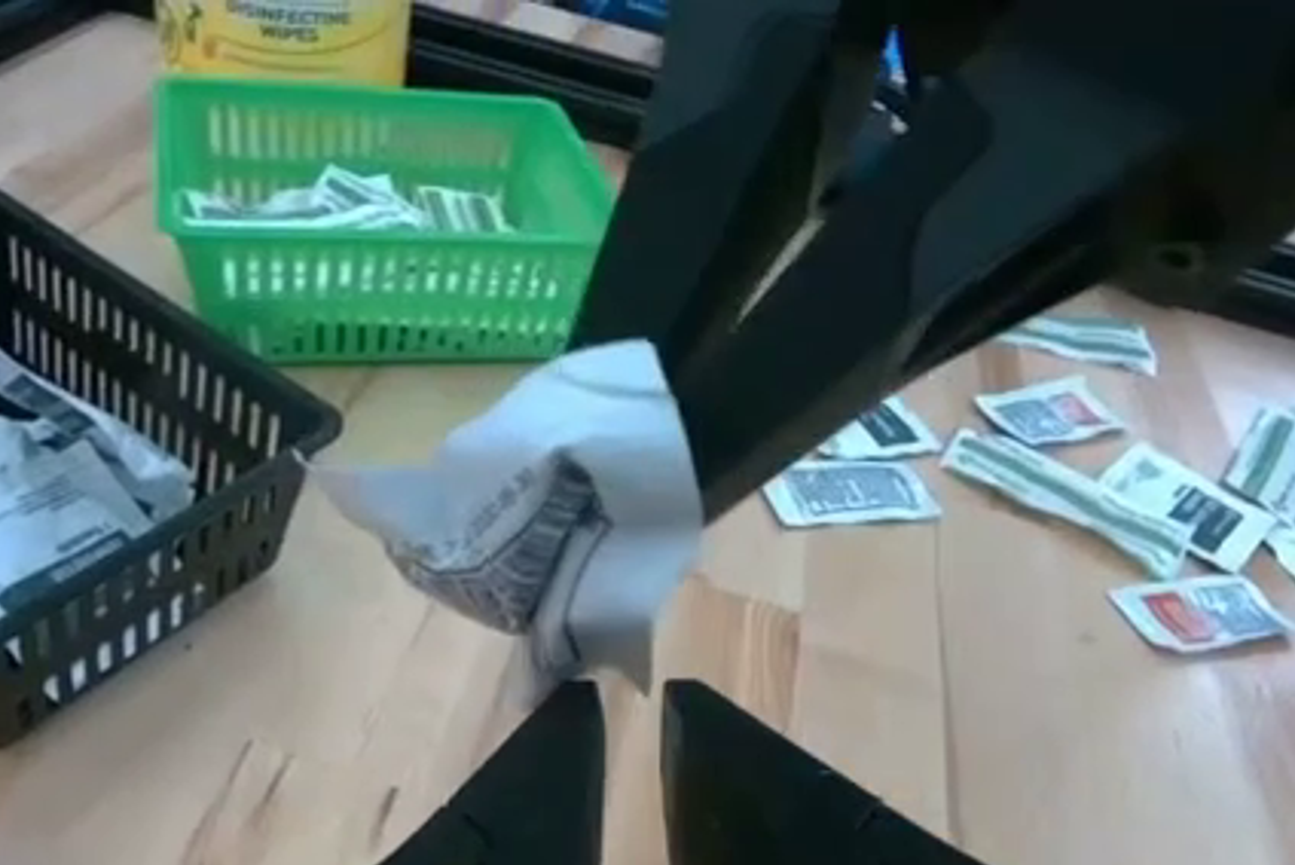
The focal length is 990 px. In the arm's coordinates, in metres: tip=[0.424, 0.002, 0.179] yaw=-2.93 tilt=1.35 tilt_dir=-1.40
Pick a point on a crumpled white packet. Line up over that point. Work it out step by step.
Crumpled white packet: pixel (554, 502)
Spot straight below the gripper: (635, 732)
Gap right in the image ≈ -0.015 m
Gap up in the image ≈ -0.006 m, after correcting for the viewing angle (in raw pixels, the point is above the landing spot)
Image right, in the arm's axes = (cos(yaw), sin(yaw)) = (cos(-2.93), sin(-2.93)) = (-0.978, -0.210)
Image up, in the arm's axes = (-sin(yaw), cos(yaw)) = (0.210, -0.978)
Move = gap right · image right + gap up · image up = -0.015 · (-0.978, -0.210) + (-0.006) · (0.210, -0.978) = (0.013, 0.009) m
New position = tip + move = (0.424, 0.002) + (0.013, 0.009) = (0.437, 0.011) m
Length of the move = √(0.013² + 0.009²) = 0.016 m
Already lined up (within 0.02 m)? 0.016 < 0.02, so yes
